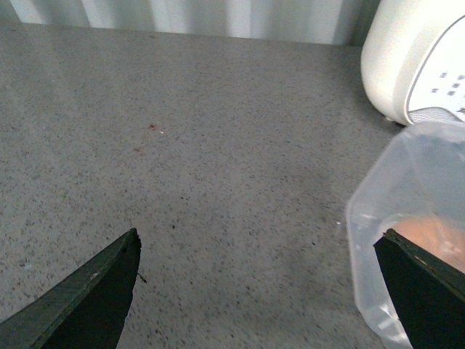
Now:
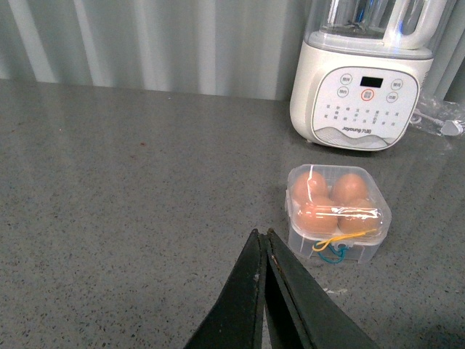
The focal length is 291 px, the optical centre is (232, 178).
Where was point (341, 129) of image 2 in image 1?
[456, 110]
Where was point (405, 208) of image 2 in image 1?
out of view
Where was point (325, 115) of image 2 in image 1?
[434, 90]
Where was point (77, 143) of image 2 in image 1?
[63, 127]
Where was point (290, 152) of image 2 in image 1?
[363, 140]
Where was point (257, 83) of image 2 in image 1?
[309, 21]
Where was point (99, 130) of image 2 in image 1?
[94, 102]
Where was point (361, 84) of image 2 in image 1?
out of view
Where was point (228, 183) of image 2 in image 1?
[275, 203]
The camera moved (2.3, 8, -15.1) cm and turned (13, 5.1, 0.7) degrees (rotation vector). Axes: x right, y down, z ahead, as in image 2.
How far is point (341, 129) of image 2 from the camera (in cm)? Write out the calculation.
Match in image 1: (456, 110)
Lens distortion: small
Without the rotation = (456, 110) rotated by (-13, -5.1, -0.7) degrees = (412, 177)
Shift in x = 412 - 341 = 71 px
Pixels from centre = 412 - 232 = 180 px
Depth = (focal length × move right - pixels from centre × move ahead) / shift = (291 × 2.3 - 180 × (-15.1)) / 71 = (669.3 - (-2718)) / 71 = 3387.3 / 71 = 47.7 cm
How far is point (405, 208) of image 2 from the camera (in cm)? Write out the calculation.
Match in image 1: out of view, so can't triangulate
Estimated depth ≈ 39.9 cm
